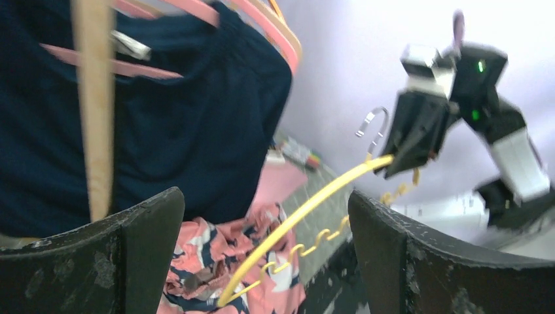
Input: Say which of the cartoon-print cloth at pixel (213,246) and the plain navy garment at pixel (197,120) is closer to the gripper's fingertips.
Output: The plain navy garment is closer.
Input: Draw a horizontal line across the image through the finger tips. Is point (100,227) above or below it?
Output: In the image, point (100,227) is below the finger tips.
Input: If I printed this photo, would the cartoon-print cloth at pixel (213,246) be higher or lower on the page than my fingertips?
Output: The cartoon-print cloth at pixel (213,246) is lower in the photo.
